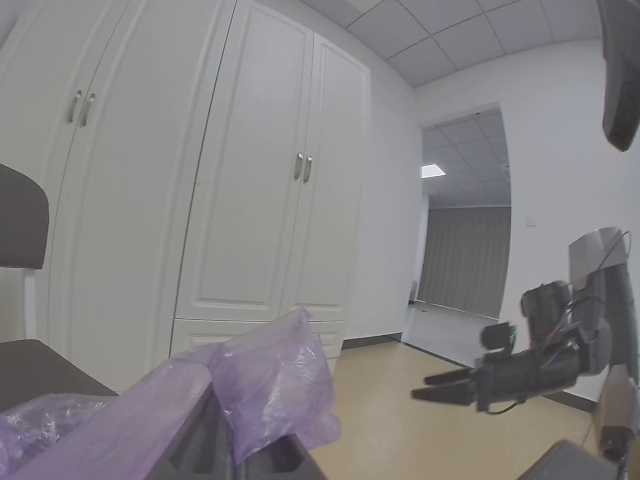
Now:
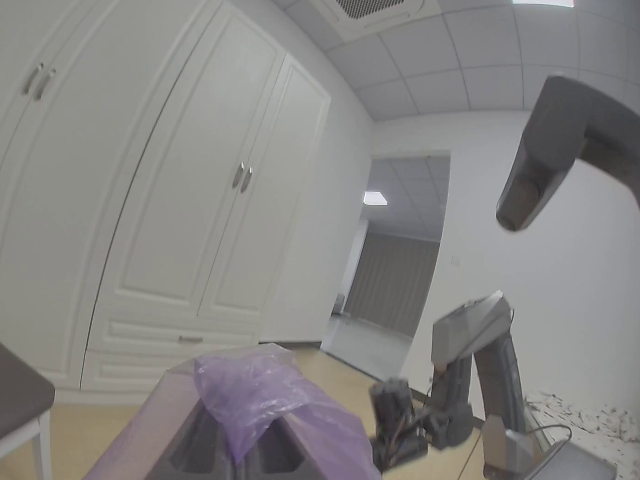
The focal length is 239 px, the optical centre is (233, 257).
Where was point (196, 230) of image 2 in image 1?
[266, 229]
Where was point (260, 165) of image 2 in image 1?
[317, 152]
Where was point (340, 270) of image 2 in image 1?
[412, 253]
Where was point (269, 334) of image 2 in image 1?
[352, 330]
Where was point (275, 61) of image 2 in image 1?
[305, 45]
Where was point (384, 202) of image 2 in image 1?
[442, 173]
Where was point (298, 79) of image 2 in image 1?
[333, 57]
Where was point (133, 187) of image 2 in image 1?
[195, 196]
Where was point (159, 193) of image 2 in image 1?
[222, 198]
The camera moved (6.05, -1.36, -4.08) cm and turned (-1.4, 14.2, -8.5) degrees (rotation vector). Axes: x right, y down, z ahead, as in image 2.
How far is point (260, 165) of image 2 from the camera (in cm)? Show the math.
Match in image 1: (317, 152)
Lens distortion: too large to triangulate
Depth ≈ 99.3 cm
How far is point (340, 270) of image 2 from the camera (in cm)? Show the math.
Match in image 1: (412, 253)
Lens distortion: too large to triangulate
Depth ≈ 255.0 cm
